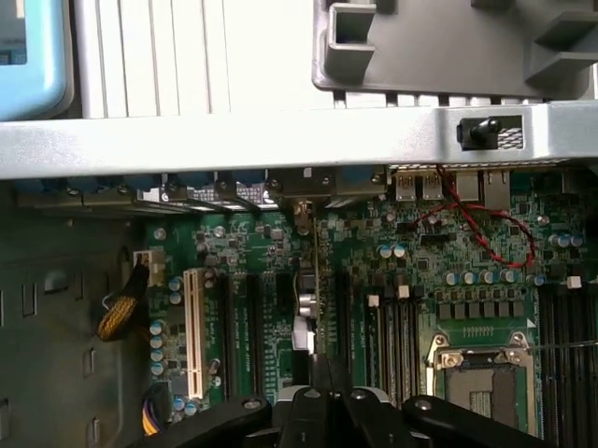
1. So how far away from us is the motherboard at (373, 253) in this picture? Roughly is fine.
26 cm
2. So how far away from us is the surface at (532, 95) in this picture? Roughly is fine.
27 cm
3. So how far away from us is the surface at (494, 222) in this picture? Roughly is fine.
26 cm
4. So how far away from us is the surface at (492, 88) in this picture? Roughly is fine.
27 cm
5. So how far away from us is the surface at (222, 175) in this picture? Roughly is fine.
15 cm
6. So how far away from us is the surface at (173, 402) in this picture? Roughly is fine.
25 cm
